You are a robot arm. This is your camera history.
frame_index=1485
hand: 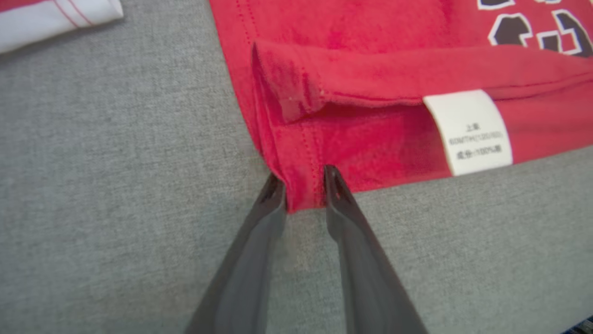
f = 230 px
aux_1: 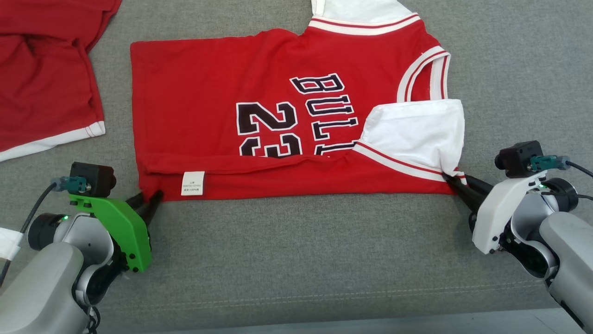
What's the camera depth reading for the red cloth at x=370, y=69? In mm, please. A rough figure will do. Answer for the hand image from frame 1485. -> 89 mm
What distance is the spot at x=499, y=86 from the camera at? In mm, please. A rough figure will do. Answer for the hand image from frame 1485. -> 96 mm
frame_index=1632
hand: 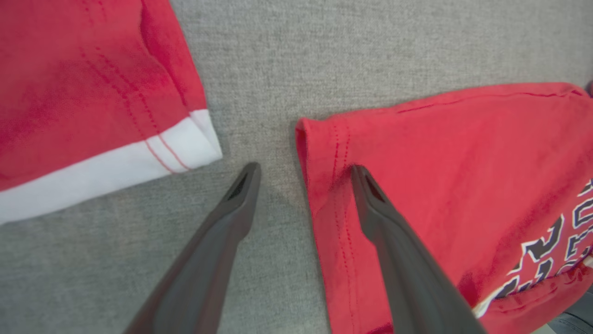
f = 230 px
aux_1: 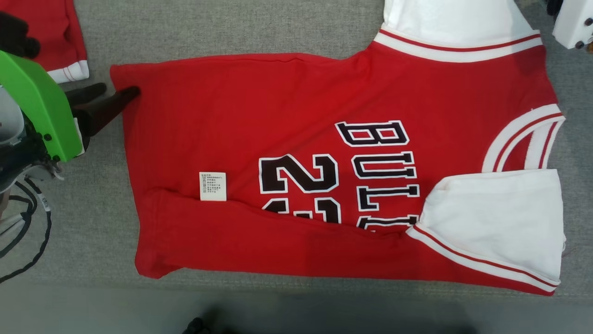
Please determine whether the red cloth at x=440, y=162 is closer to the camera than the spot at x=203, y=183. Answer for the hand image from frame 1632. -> No
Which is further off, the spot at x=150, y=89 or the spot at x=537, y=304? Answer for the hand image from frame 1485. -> The spot at x=537, y=304
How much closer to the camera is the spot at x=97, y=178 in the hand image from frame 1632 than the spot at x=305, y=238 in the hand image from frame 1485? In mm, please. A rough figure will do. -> 26 mm
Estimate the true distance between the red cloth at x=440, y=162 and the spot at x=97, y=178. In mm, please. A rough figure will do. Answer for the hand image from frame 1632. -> 151 mm
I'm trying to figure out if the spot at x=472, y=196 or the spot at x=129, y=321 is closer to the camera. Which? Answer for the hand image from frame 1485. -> The spot at x=129, y=321
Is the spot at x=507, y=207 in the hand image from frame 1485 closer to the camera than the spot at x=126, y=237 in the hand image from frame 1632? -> No
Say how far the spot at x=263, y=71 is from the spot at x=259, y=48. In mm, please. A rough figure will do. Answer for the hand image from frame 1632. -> 9 mm
